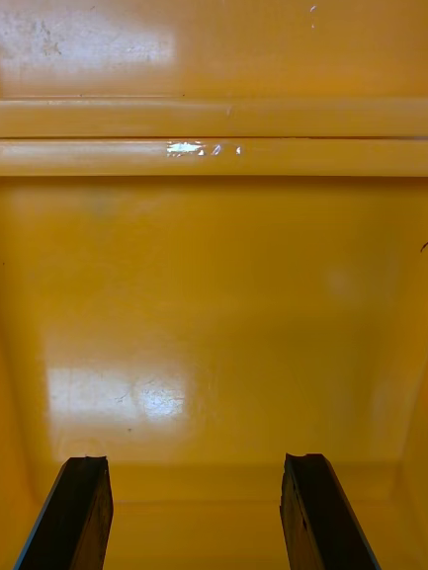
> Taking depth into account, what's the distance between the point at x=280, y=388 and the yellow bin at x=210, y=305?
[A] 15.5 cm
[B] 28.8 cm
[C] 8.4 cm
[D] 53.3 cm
[C] 8.4 cm
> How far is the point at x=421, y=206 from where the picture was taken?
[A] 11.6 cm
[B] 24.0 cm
[B] 24.0 cm
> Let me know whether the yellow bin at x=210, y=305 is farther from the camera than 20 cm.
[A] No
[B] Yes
[B] Yes
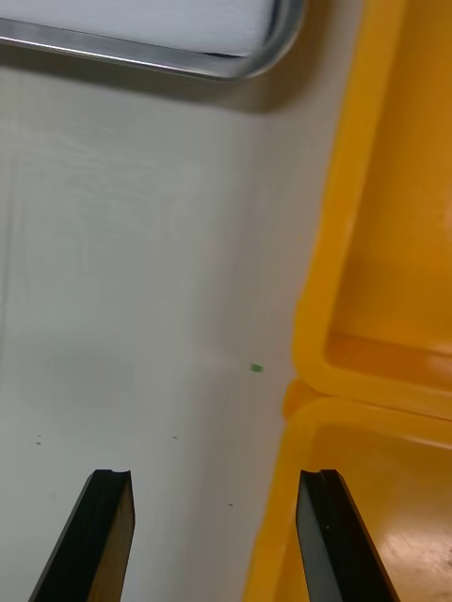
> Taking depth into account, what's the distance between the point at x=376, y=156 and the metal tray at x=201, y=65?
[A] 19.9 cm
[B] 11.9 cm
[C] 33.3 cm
[B] 11.9 cm
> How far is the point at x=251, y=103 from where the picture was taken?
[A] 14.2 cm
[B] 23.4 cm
[B] 23.4 cm
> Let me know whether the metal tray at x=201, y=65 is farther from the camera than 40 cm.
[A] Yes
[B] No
[B] No
